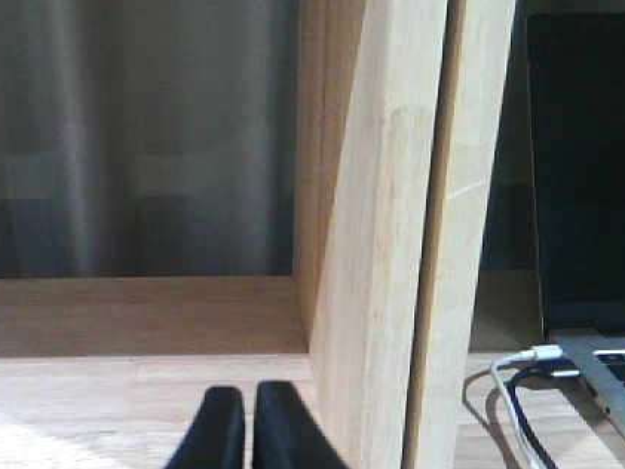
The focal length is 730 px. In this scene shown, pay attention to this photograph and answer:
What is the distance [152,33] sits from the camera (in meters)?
0.58

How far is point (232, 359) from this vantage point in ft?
1.52

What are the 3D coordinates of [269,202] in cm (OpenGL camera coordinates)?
(-3.7, 2.8, -63.2)

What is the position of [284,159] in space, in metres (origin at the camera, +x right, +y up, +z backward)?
(-0.024, 0.063, -0.619)

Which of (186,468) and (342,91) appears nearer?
(186,468)

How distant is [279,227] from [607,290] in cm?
25.8

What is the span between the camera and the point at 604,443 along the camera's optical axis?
41.3cm

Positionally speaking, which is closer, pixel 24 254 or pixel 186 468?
pixel 186 468

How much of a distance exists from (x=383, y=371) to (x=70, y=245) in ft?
1.36

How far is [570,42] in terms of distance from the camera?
524 mm

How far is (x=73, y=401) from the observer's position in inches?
16.39

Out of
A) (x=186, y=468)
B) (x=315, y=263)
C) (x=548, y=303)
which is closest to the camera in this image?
(x=186, y=468)

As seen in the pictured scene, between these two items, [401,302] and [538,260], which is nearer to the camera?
[401,302]

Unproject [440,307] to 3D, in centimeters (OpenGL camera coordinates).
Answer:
(4.8, -2.8, -28.5)

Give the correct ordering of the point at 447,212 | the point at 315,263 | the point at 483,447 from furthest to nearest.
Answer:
the point at 315,263, the point at 483,447, the point at 447,212

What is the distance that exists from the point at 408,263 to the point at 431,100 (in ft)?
0.20

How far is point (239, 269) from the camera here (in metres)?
0.64

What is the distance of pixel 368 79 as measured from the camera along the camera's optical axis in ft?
0.91

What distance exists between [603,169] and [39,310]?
0.41 metres

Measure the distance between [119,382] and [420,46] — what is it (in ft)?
0.94

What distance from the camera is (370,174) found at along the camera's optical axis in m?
0.28

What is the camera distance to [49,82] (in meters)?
0.59

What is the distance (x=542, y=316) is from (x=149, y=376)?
0.871 feet
